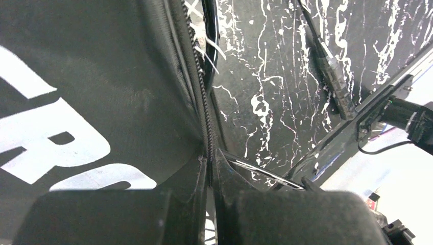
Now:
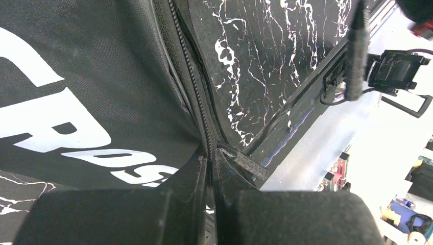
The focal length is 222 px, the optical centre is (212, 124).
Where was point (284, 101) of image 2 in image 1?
[313, 146]
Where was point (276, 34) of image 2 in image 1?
[311, 87]
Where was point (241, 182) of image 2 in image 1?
on the gripper
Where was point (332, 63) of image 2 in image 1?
[368, 108]
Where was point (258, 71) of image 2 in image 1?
[289, 120]
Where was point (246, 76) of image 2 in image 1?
[278, 124]
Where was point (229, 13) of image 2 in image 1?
[267, 72]
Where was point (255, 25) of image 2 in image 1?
[291, 80]
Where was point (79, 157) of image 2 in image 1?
hidden
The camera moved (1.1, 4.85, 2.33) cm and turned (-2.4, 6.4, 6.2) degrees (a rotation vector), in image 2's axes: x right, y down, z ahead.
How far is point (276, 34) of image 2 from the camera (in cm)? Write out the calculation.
In image 1: (311, 87)
Lens distortion: small
Corrected for the turn = (311, 87) rotated by (2.4, -6.4, -6.2) degrees = (278, 70)
Parallax in y = 70 - 34 = 36 px
Pixels from centre = 70 - 124 = -54 px
Depth = (focal length × move down - pixels from centre × move ahead) / parallax = (222 × 4.85 - (-54) × 2.33) / 36 = (1076.7 - (-125.82)) / 36 = 1202.52 / 36 = 33.4 cm
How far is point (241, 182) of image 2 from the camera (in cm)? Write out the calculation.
In image 1: it moves with the camera, so can't triangulate
Depth by eye ≈ 8.7 cm
